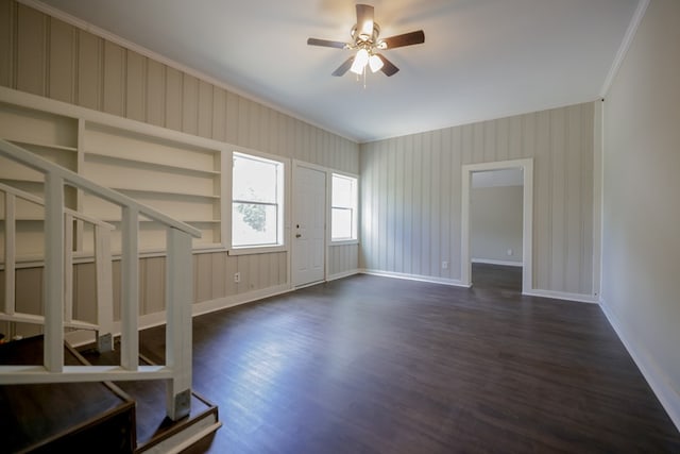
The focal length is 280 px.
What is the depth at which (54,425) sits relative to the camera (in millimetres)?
1160

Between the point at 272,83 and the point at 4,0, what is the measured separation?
2208 mm

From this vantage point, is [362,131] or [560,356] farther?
[362,131]

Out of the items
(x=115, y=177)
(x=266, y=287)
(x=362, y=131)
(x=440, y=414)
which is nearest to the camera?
(x=440, y=414)

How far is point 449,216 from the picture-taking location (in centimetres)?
498

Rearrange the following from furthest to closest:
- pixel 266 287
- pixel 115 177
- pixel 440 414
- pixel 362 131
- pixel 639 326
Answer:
pixel 362 131 > pixel 266 287 > pixel 115 177 > pixel 639 326 > pixel 440 414

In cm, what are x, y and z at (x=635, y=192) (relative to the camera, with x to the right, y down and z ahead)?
(250, -29, 236)

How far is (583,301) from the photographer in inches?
154

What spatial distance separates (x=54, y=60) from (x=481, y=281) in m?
6.40

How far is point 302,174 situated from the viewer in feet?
15.4

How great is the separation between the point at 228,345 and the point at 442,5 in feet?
11.1

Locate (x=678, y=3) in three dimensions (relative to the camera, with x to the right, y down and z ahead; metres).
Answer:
(2.03, -1.34, 1.68)

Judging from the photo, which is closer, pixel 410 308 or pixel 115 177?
pixel 115 177

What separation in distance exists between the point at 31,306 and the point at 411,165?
5.32m

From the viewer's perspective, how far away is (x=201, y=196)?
3.42 meters

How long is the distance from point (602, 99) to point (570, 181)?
109 cm

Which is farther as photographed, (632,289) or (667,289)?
(632,289)

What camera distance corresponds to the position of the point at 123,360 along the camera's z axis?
128 cm

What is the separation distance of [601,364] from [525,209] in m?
2.63

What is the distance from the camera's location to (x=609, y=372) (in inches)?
82.5

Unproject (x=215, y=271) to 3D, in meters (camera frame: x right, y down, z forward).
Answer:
(-1.58, 0.57, 3.54)

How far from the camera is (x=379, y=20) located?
7.82 feet

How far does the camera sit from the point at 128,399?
1.28 m
